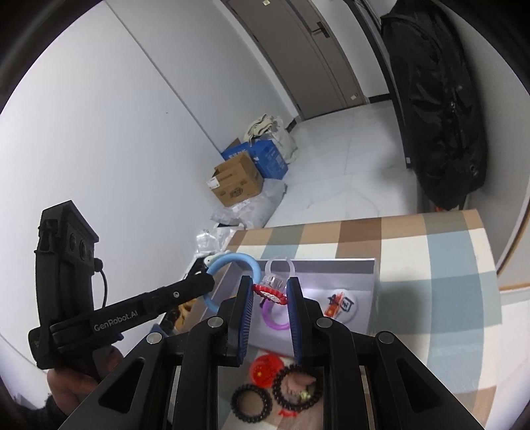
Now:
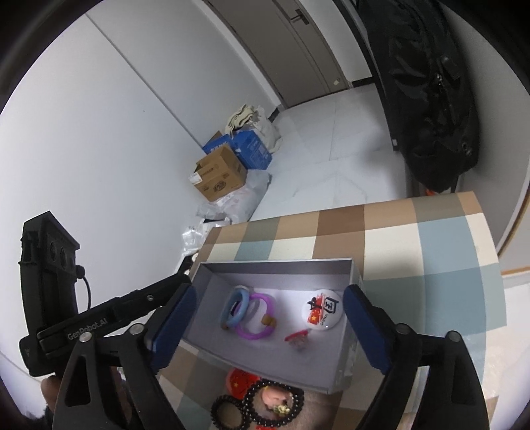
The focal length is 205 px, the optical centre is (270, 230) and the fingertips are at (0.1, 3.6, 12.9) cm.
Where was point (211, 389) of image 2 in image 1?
[232, 379]
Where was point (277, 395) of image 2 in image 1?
[300, 382]
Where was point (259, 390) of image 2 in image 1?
[284, 376]
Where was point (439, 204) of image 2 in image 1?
[446, 219]
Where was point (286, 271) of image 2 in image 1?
[312, 270]
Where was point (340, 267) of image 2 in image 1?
[364, 267]
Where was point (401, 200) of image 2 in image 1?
[413, 215]
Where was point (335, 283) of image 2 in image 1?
[357, 283]
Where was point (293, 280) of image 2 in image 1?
[318, 279]
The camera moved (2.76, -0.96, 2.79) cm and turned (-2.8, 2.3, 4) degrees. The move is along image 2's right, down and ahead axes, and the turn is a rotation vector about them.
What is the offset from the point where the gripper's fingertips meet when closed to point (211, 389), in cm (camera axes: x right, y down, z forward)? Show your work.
Match in image 1: (232, 379)
Lens distortion: too large to triangulate
Estimated depth ≈ 18.2 cm
Right of the camera ≈ -7.0 cm
Down from the camera ≈ 19.0 cm
Offset = (right, down, depth) − fingertips = (-7.0, 19.0, 18.2) − (0.1, 3.6, 12.9) = (-7.1, 15.4, 5.3) cm
Would the fingertips close on that exact spot? no
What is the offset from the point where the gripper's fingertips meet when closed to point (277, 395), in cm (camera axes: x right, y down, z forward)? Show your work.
Match in image 1: (300, 382)
Lens distortion: too large to triangulate
Estimated depth ≈ 13.0 cm
Right of the camera ≈ 0.6 cm
Down from the camera ≈ 13.8 cm
Offset = (right, down, depth) − fingertips = (0.6, 13.8, 13.0) − (0.1, 3.6, 12.9) = (0.5, 10.2, 0.1) cm
Would the fingertips close on that exact spot? no
